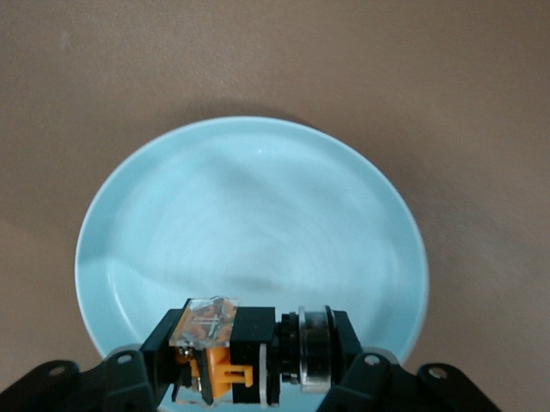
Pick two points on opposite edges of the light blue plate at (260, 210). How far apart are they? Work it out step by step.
Physical size ≈ 17.4 cm
Opposite edges: (80, 234), (421, 240)
Size in pixels = sqrt((421 - 80)^2 + (240 - 234)^2) = 341 px
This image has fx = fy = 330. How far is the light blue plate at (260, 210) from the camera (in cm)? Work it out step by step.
Distance = focal length * physical size / size in pixels = 330 * 17.4 / 341 = 16.8 cm
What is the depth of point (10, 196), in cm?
18.5
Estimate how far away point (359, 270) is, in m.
0.19
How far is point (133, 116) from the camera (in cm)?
17.2
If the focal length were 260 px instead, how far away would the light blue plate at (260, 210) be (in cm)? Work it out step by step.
Distance = focal length * physical size / size in pixels = 260 * 17.4 / 341 = 13.3 cm
